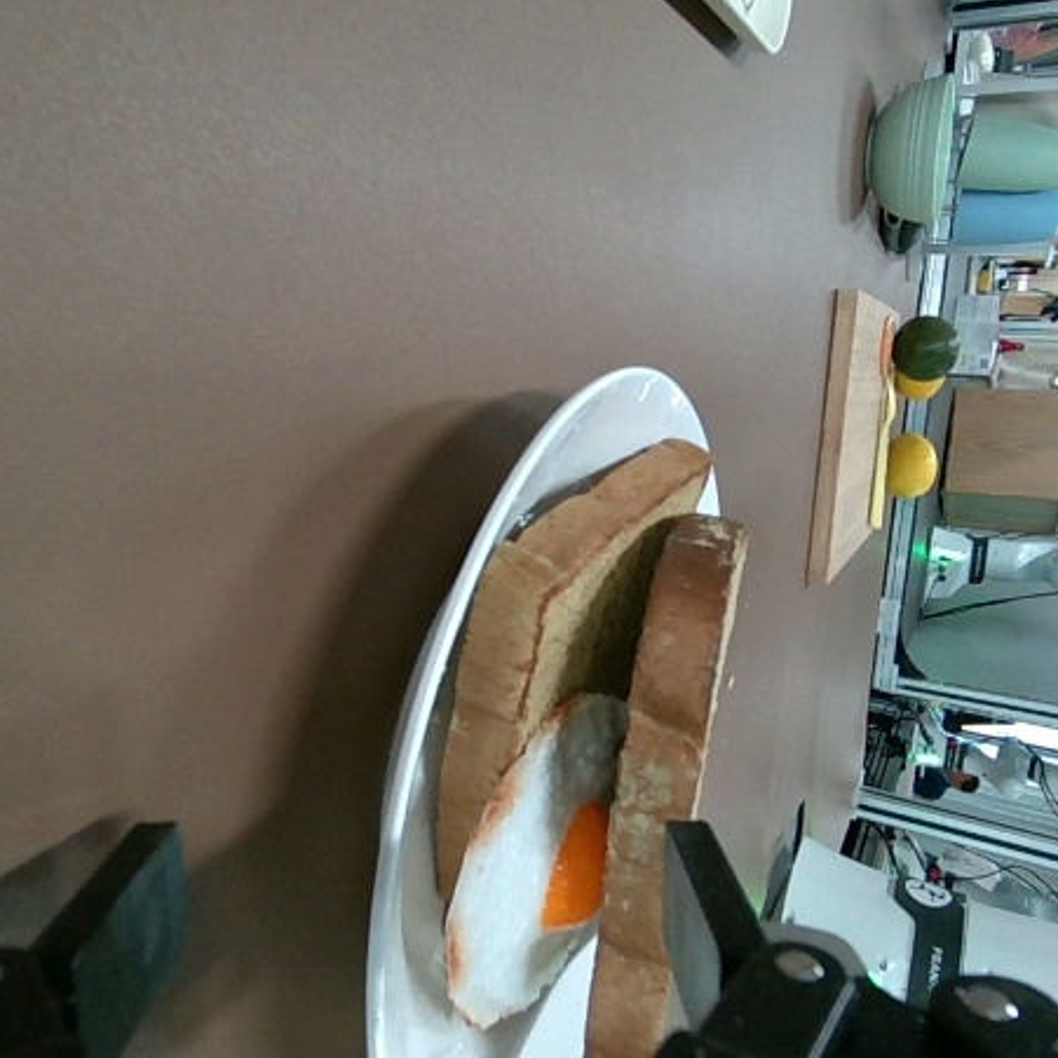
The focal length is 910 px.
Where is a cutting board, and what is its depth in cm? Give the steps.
Location: (857, 388)
Edge pixels: (839, 571), (868, 296)
Size in the image = √((868 - 839)² + (571 - 296)²) = 277 px
True size ≈ 23.5 cm
Distance from the camera = focal length × true size / size in the image = 910 × 23.5 / 277 = 77.2 cm
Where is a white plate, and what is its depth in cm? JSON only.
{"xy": [627, 411], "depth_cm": 24.7}
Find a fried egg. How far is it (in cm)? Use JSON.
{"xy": [529, 894], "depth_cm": 22.0}
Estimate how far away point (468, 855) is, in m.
0.202
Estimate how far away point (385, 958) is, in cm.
16.3
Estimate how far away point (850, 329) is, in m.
0.708
